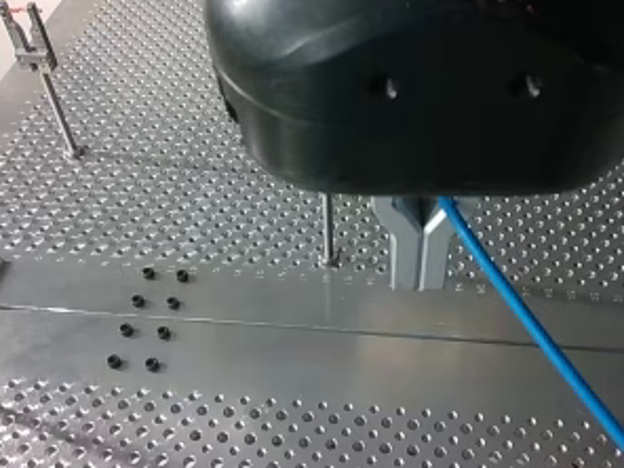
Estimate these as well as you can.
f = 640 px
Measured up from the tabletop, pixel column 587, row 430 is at 0.0 cm.
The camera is 45.4 cm above the tabletop.
